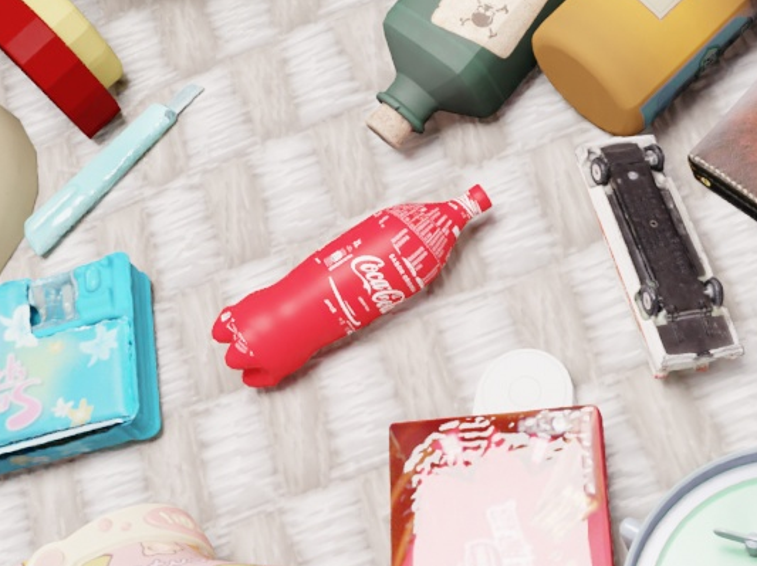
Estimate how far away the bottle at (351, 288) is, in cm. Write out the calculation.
Edge pixels: (225, 363), (489, 195)
Physical size: about 14.4 cm
Size in pixels = sqrt((489 - 225)^2 + (363 - 195)^2) = 313 px
Focal length: about 1300 px
Depth = focal length * physical size / size in pixels = 1300 * 14.4 / 313 = 59.8 cm
